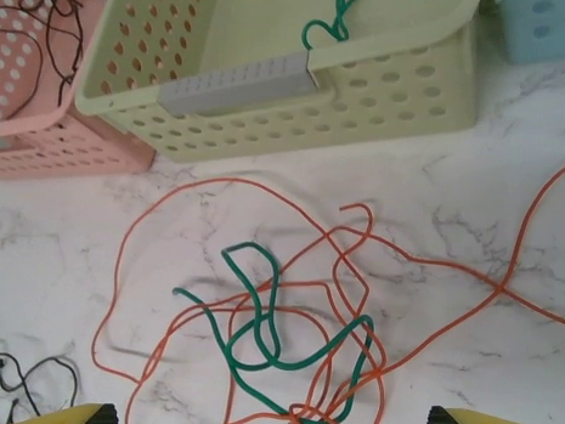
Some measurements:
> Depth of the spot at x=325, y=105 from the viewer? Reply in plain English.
The distance from the camera to the spot at x=325, y=105 is 23.7 cm.
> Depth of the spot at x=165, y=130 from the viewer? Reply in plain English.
The distance from the camera to the spot at x=165, y=130 is 28.4 cm.
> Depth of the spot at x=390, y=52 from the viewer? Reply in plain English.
The distance from the camera to the spot at x=390, y=52 is 18.6 cm.
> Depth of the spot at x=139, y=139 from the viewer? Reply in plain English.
The distance from the camera to the spot at x=139, y=139 is 33.0 cm.
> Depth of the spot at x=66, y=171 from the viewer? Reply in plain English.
The distance from the camera to the spot at x=66, y=171 is 37.5 cm.
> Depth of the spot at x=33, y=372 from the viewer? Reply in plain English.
The distance from the camera to the spot at x=33, y=372 is 31.4 cm.
